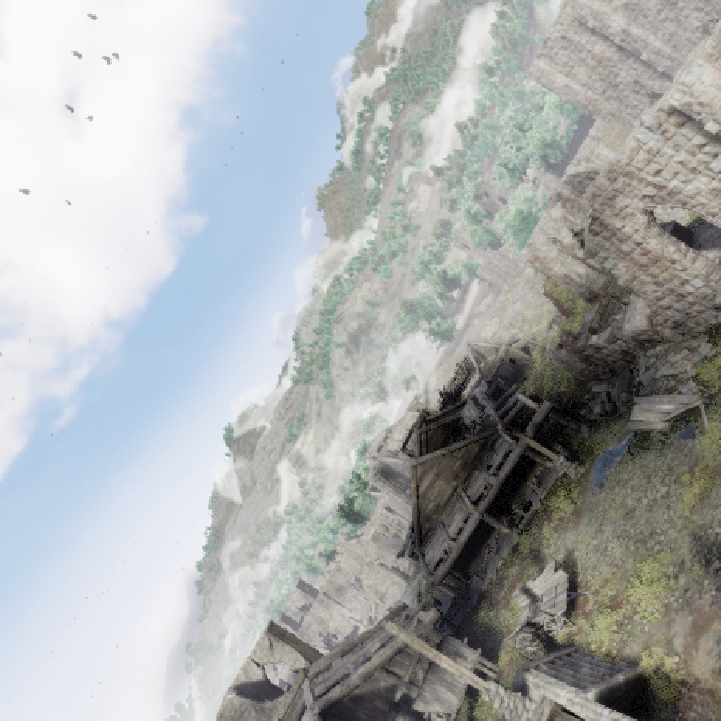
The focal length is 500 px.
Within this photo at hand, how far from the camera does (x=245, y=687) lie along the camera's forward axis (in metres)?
43.6

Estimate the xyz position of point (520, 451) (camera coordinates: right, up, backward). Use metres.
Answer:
(8.78, -4.86, -26.13)

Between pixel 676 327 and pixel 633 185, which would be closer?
pixel 633 185

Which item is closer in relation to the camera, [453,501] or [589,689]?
[589,689]

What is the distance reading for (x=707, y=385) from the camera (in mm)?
17518

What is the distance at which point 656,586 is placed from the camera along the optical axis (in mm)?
13913

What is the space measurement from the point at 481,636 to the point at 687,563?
42.2ft

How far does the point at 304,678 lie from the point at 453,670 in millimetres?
16472

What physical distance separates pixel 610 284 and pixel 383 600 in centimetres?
5582

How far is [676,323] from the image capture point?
1957 centimetres

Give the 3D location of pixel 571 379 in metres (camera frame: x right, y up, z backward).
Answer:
(13.66, -1.13, -30.47)

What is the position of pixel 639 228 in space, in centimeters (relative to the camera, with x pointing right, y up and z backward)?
(1040, 489, -1712)

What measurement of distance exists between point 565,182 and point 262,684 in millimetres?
45522

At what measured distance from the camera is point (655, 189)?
15.7 metres

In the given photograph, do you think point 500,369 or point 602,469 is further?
point 500,369

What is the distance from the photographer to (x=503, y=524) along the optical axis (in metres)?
26.2

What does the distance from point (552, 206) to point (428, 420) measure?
20941 mm

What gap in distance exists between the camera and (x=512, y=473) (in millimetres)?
28363

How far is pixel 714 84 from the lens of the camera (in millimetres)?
12105

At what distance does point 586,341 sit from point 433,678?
17.1 meters

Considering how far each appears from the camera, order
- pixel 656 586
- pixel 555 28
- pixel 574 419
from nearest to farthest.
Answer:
pixel 656 586, pixel 574 419, pixel 555 28

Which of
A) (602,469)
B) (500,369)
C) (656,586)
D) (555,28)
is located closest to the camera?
(656,586)

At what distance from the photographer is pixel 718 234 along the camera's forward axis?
1921 cm
